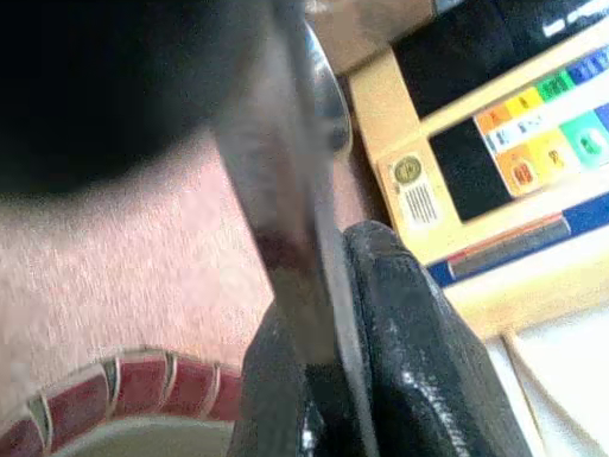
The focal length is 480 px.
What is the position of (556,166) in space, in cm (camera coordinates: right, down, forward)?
(14.4, -3.6, 26.8)

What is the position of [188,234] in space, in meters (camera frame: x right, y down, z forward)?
(-0.044, 0.002, 0.175)

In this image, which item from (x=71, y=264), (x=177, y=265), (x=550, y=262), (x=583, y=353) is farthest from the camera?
(x=583, y=353)

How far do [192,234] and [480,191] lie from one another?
18.7 cm

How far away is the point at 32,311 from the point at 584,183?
0.877 feet

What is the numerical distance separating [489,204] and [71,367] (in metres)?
0.24

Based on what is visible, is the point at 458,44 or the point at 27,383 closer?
the point at 27,383

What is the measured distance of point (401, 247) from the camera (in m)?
0.08

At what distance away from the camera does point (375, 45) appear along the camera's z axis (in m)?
0.37

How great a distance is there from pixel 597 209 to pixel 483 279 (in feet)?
0.23

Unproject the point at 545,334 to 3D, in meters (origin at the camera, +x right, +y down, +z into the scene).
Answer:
(0.198, 0.086, 0.392)

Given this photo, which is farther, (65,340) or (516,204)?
(516,204)

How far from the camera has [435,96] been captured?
12.87 inches

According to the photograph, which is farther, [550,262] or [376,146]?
[376,146]

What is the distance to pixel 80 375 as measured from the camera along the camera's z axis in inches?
4.63

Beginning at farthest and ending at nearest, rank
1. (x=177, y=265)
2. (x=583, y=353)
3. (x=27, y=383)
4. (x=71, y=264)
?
(x=583, y=353), (x=177, y=265), (x=71, y=264), (x=27, y=383)

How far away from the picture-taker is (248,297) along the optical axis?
0.19m

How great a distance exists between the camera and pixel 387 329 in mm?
63

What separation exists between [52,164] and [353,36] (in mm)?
356

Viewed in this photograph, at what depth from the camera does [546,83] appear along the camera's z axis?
11.29 inches

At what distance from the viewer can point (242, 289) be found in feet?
0.63

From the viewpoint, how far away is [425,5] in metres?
0.35

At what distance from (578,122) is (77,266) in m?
0.27
